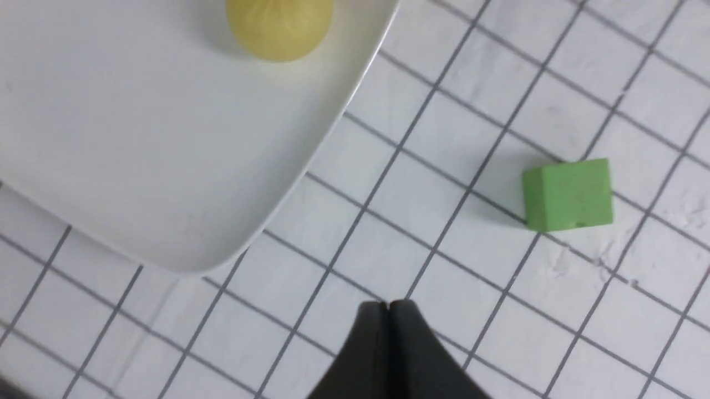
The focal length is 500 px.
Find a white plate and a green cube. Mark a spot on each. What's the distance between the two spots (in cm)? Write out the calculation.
White plate: pixel (163, 131), depth ≈ 29.8 cm
Green cube: pixel (566, 187), depth ≈ 26.6 cm
Gap across the image ≈ 22.7 cm
Depth gap = 29.8 - 26.6 = 3.2 cm
Distance = sqrt(gap across the image^2 + depth gap^2) = sqrt(22.7^2 + 3.2^2) = 22.9 cm
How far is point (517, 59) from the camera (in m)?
0.30
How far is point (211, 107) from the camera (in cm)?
29.8
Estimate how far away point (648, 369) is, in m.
0.29
